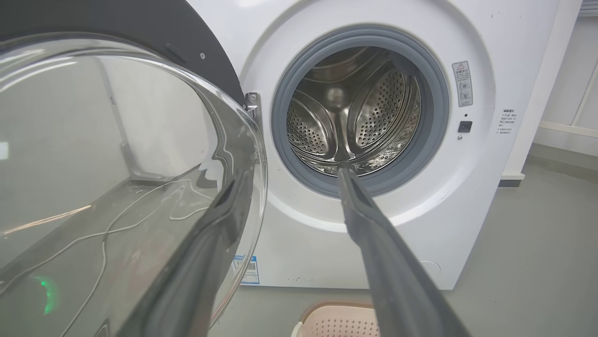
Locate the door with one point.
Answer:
(117, 163)

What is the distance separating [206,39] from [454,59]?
40.4cm

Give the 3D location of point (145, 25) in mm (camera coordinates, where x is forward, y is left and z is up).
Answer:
(219, 147, 134)

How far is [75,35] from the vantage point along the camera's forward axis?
17.1 centimetres

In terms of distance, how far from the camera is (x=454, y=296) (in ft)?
2.05

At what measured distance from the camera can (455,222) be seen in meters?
0.52

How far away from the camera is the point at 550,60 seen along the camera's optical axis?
2.919ft

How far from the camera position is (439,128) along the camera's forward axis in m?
0.45

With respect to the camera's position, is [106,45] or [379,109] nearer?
[106,45]

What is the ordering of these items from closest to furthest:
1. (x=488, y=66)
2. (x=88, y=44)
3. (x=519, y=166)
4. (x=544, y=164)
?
(x=88, y=44)
(x=488, y=66)
(x=519, y=166)
(x=544, y=164)

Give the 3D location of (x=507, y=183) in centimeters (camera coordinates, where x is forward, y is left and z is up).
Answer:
(111.7, -105.4, -10.5)

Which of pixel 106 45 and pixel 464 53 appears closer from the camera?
pixel 106 45

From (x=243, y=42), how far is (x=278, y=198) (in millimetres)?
323

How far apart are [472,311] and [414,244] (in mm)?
278

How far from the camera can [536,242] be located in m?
0.80

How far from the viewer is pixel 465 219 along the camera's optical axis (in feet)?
1.68

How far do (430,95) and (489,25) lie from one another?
132 mm

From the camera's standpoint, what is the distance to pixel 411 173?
491 millimetres
